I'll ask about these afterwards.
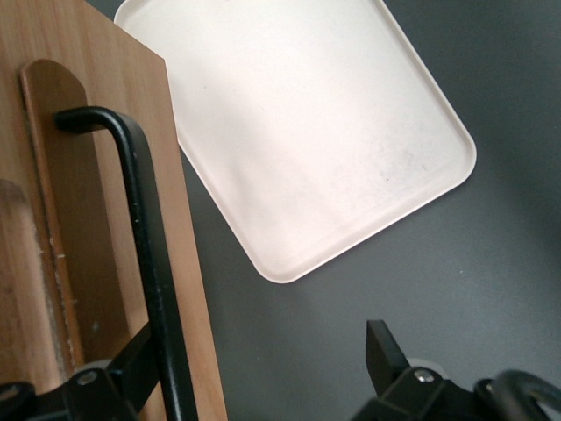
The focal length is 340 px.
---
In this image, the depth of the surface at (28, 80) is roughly 127 millimetres.
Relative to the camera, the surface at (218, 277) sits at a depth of 419 millimetres.
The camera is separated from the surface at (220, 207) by 409 millimetres.
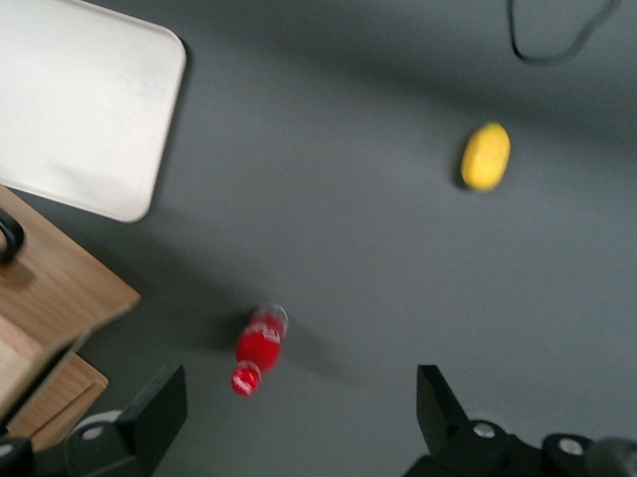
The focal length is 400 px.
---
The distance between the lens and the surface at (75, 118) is 549 millimetres.
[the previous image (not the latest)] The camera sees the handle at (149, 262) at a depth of 126 millimetres.
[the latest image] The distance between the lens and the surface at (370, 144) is 554 millimetres.
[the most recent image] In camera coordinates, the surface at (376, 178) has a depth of 561 millimetres.
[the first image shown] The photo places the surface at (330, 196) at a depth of 384 millimetres.
